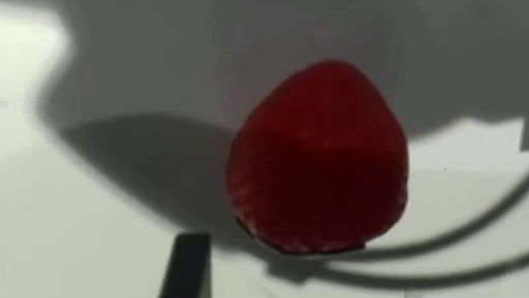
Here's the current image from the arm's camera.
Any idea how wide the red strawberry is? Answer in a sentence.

Side to side, the width of the red strawberry is about 44 millimeters.

